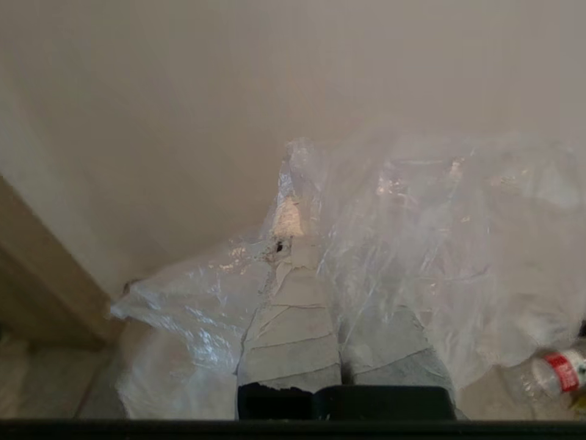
<question>closer to camera: the red label at <567, 370> or the spot at <257, 58>?</question>
<answer>spot at <257, 58></answer>
<question>Is it the case that the spot at <3, 125> is closer to the camera than the spot at <60, 367>?</question>
<answer>Yes</answer>
<question>Give me the direct distance from the spot at <3, 125> to the red label at <567, 370>. Measure in millimeters. Roughly is fine.</question>
<answer>975</answer>
<question>Which of the spot at <47, 171> and the spot at <561, 95> is the camera farther from?</question>
<answer>spot at <47, 171></answer>
